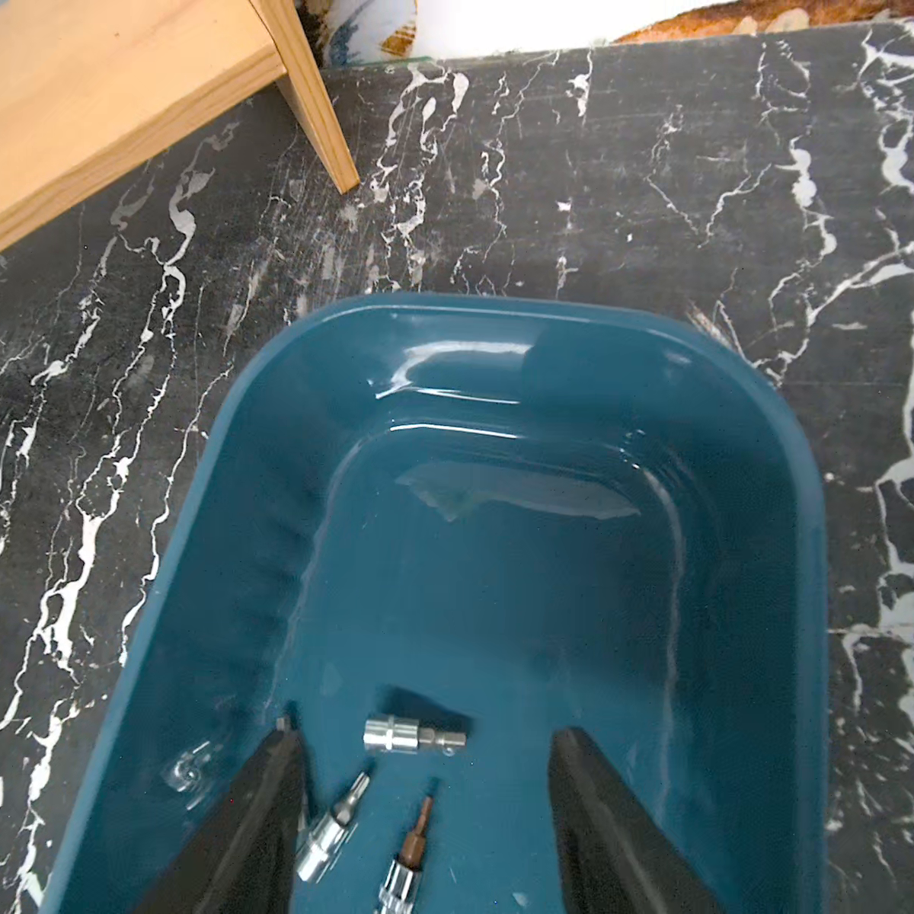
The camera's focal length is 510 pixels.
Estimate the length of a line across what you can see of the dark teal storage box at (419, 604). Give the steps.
True span ≈ 17.2 cm
Endpoints: (148, 604), (825, 604)
Span in pixels = 825 - 148 = 677 px
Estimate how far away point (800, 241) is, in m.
0.212
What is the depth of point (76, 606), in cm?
23.2
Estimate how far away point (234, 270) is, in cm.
27.9
